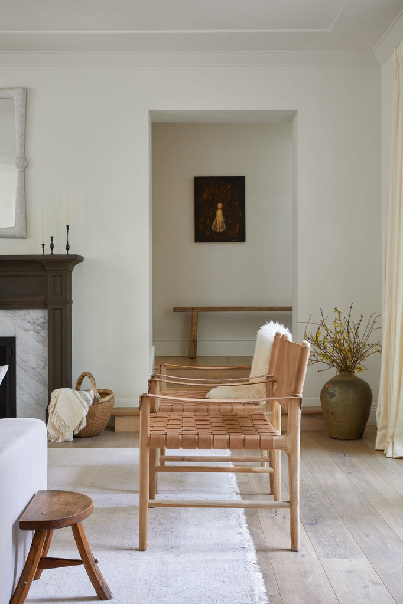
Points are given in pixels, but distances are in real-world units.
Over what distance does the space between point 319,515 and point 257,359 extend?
34.4 inches

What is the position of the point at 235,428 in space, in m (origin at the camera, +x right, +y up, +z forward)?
(0.14, -0.53, 2.33)

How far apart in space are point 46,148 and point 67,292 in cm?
115

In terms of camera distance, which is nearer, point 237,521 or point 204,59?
point 237,521

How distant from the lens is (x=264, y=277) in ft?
21.4

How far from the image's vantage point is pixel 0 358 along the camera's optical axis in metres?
4.32

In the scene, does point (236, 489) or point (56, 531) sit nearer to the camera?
point (56, 531)

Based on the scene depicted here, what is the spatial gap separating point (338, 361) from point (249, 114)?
6.80ft

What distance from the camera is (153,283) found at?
21.4 feet

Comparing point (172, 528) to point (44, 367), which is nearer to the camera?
point (172, 528)

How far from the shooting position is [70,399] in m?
3.89

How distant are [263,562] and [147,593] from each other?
467 mm

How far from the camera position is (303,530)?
2373 mm

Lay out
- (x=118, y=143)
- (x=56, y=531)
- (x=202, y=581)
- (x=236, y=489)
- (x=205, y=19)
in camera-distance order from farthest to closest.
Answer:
1. (x=118, y=143)
2. (x=205, y=19)
3. (x=236, y=489)
4. (x=56, y=531)
5. (x=202, y=581)

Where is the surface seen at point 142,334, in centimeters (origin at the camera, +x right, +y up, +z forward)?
(-46, -26, 439)

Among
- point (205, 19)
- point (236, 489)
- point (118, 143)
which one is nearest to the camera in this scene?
point (236, 489)

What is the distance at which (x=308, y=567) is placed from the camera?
2.04m

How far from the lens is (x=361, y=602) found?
5.89 feet

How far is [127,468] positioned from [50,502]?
1.50 metres

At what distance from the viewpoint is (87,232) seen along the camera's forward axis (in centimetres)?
435

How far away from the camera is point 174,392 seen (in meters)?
3.07

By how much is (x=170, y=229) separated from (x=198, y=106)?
2280 mm

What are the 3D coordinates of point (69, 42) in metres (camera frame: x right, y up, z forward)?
(-0.95, 1.88, 4.01)
